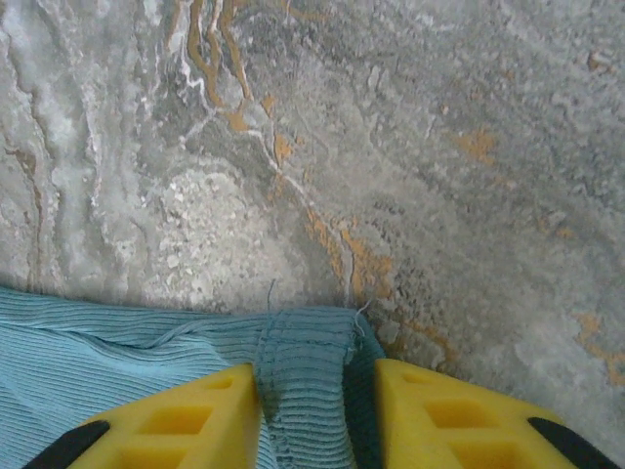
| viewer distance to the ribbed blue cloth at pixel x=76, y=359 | 11 cm |
